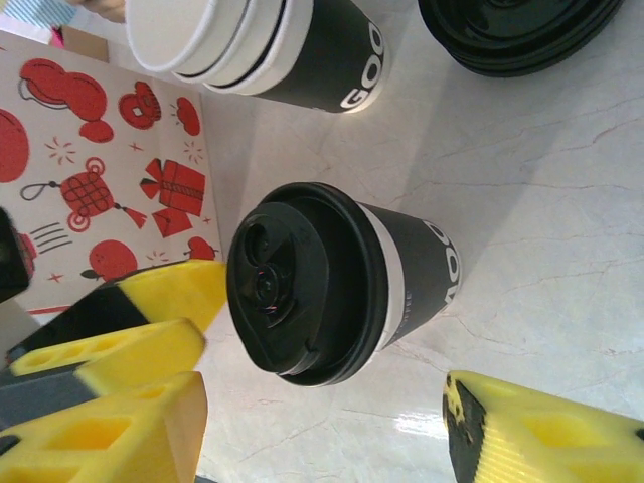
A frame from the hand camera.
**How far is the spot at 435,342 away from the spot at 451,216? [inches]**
I get 3.2 in.

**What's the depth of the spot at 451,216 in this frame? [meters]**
I'd estimate 0.245 m.

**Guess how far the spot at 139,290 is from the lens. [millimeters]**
215 mm, roughly.

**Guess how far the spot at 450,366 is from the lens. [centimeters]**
Roughly 24.6 cm from the viewpoint.

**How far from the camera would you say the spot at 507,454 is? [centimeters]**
I'd estimate 6.2 cm.

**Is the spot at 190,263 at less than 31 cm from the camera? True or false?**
true

